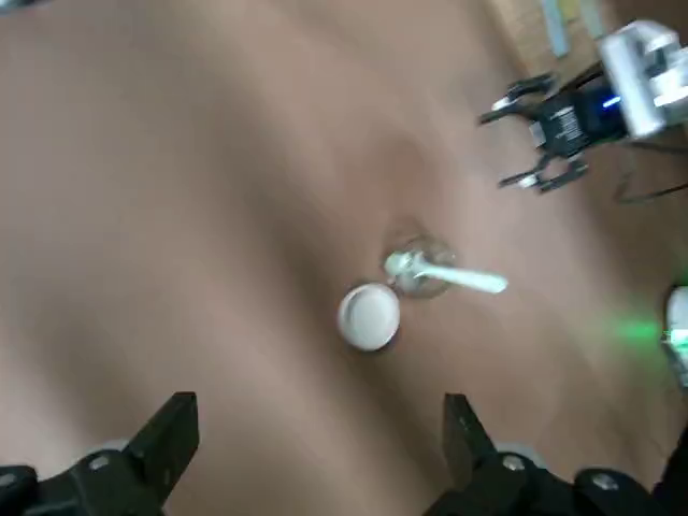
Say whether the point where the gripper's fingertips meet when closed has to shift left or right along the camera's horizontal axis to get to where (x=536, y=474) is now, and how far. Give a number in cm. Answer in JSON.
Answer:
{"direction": "right", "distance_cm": 5.1}

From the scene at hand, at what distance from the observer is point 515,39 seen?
739 millimetres

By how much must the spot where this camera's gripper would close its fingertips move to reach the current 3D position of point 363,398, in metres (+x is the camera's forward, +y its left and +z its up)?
(0.407, -0.033, -0.131)

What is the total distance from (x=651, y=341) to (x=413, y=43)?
2.551ft

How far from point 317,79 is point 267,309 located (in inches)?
12.66

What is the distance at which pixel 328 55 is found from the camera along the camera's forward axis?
0.583 metres

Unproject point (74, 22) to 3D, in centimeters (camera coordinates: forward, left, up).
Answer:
(44.8, 29.4, 26.2)

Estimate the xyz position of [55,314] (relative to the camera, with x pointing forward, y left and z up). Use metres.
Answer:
(0.417, 0.293, -0.051)

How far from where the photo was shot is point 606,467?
30.48 inches

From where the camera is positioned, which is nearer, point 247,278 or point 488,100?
point 247,278

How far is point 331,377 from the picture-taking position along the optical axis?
0.544 meters

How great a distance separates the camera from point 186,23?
501 millimetres

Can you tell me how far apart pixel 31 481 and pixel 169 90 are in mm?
485

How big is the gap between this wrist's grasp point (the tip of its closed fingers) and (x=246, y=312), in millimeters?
365

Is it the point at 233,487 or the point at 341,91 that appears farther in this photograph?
the point at 341,91

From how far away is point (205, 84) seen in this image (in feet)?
1.655

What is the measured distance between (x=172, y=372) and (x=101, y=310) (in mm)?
100

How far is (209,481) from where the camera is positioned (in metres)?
0.467

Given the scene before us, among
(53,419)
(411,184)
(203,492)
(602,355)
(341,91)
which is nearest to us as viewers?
(53,419)

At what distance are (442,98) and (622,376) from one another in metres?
0.647

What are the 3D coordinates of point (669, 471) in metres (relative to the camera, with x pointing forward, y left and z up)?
(0.857, -0.668, -0.429)

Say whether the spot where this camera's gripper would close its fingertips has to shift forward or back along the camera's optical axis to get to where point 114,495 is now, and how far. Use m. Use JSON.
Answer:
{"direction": "back", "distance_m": 0.076}

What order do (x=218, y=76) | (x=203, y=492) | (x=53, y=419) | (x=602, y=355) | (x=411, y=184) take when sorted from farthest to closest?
(x=602, y=355), (x=411, y=184), (x=218, y=76), (x=203, y=492), (x=53, y=419)

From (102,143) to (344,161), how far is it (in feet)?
0.962

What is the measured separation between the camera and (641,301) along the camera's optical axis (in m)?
0.870

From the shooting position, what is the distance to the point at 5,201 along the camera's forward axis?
408 millimetres

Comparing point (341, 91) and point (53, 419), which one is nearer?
point (53, 419)
